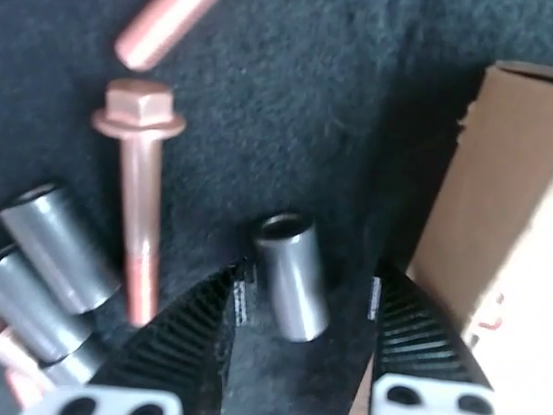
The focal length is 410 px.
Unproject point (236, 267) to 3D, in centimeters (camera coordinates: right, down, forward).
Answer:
(-1.2, 1.8, 12.7)

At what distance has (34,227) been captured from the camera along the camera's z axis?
0.115 m

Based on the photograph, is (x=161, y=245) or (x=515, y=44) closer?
(x=515, y=44)

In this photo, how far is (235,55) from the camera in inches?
4.18

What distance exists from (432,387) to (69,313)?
0.109 m

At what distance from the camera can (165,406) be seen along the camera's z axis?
0.237ft

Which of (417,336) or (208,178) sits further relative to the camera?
(208,178)

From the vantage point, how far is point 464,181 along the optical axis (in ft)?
0.366

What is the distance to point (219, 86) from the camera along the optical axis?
11.0 cm

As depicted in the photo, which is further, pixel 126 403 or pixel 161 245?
pixel 161 245

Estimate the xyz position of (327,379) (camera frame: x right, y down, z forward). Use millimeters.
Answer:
(20, 66, 161)

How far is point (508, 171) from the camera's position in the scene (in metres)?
0.093

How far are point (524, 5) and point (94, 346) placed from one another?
6.44 inches

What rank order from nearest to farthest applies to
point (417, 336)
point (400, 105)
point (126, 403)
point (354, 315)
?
point (126, 403)
point (417, 336)
point (400, 105)
point (354, 315)

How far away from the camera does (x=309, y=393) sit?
0.537ft

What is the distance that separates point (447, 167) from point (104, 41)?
0.101 metres

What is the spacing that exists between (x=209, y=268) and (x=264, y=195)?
3.3 centimetres

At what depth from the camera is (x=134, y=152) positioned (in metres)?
0.107

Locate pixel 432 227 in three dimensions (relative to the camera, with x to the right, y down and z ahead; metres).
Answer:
(0.046, 0.006, 0.123)

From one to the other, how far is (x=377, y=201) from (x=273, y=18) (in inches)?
2.41

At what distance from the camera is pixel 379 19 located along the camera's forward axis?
10.4 cm

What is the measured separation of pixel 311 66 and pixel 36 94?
0.073 m

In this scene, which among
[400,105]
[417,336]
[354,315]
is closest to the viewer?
[417,336]
